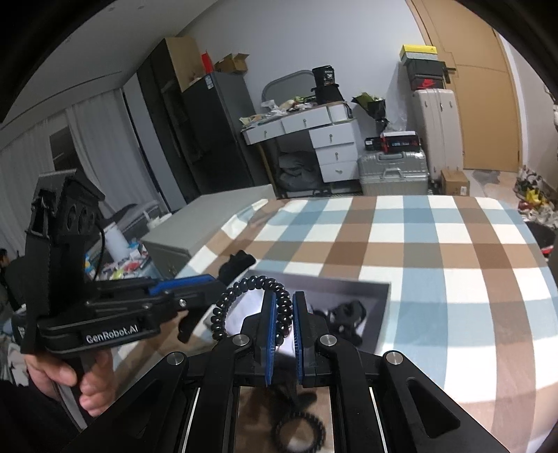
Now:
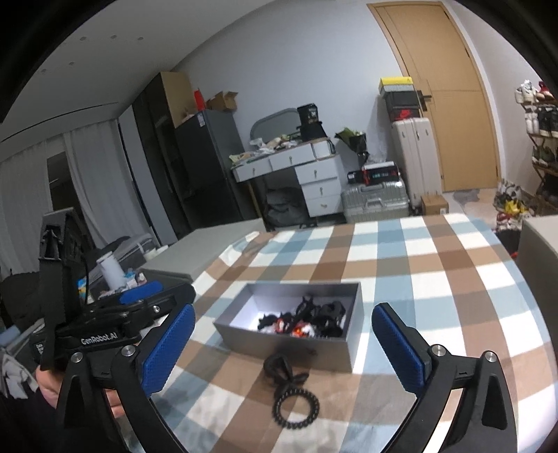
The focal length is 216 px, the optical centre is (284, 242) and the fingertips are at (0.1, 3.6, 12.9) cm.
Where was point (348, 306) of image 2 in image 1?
[369, 309]
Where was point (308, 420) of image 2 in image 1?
[311, 450]
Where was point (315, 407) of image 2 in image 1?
[320, 435]
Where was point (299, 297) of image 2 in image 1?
[313, 291]
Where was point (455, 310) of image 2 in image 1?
[491, 323]
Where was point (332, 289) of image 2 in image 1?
[353, 287]
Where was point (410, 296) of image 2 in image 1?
[443, 297]
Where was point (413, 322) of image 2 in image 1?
[445, 334]
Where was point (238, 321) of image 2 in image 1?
[238, 315]
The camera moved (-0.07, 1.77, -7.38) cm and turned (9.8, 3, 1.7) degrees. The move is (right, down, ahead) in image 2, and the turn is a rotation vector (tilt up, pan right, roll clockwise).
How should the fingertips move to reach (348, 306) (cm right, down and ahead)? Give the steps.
In image 1: (369, 309)
Lens distortion: small
Corrected for the turn = (369, 309) rotated by (-9.8, -3, -1.7) degrees = (364, 348)
Parallax in y = 348 - 306 = 42 px
Pixels from centre = 348 - 242 = 106 px
Depth = (focal length · move down - pixels from centre · move ahead) / parallax = (216 · 1.77 - 106 · (-7.38)) / 42 = (382.32 - (-782.28)) / 42 = 1164.6 / 42 = 27.7 cm
Right of the camera ≈ 8.7 cm
Down from the camera ≈ 8.8 cm
From the fingertips = (right, down, depth) - fingertips = (8.7, 8.8, 27.7) - (0.1, 3.6, 12.9) = (8.6, 5.2, 14.8) cm
If I closed now, would that point be between the fingertips? no
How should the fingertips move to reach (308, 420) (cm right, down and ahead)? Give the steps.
In image 1: (311, 450)
Lens distortion: too large to triangulate
Depth ≈ 16.0 cm
Right of the camera ≈ 2.4 cm
Down from the camera ≈ 17.9 cm
From the fingertips = (right, down, depth) - fingertips = (2.4, 17.9, 16.0) - (0.1, 3.6, 12.9) = (2.3, 14.3, 3.1) cm
If I closed now, would that point be between the fingertips? no
